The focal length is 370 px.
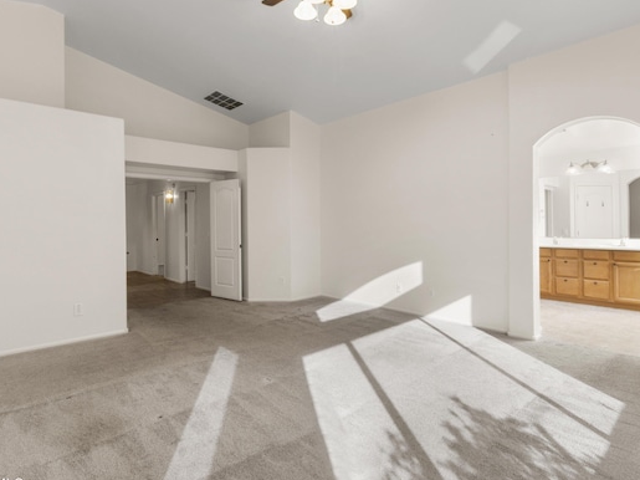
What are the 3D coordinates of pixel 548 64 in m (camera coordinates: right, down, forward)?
(2.56, -1.97, 4.10)

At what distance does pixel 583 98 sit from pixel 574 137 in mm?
2773

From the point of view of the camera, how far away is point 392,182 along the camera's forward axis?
19.5ft

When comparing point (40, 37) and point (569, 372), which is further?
point (40, 37)

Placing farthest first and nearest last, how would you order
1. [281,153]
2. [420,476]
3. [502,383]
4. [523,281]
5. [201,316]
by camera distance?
[281,153], [201,316], [523,281], [502,383], [420,476]

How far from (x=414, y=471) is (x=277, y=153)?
578cm

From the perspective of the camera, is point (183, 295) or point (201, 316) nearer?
point (201, 316)

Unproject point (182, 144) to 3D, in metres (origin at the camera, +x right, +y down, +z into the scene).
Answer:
(-2.32, -1.60, 6.40)

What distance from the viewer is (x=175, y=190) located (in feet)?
31.2

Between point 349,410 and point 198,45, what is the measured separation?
5172mm

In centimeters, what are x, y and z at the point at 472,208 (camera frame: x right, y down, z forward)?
(203, -42, 486)

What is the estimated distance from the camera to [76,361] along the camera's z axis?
3864 mm

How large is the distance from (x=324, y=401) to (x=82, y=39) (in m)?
6.05

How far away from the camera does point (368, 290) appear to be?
6386 millimetres

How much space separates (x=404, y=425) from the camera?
2.47 metres

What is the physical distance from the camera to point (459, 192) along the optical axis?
198 inches

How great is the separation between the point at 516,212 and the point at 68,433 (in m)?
4.69

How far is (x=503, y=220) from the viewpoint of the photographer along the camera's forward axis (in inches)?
179

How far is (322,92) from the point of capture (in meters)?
6.08

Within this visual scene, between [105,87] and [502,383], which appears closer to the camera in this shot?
[502,383]

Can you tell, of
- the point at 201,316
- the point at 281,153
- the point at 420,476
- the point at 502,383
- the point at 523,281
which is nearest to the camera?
the point at 420,476

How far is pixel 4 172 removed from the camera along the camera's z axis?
408cm

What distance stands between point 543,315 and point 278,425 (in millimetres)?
4706
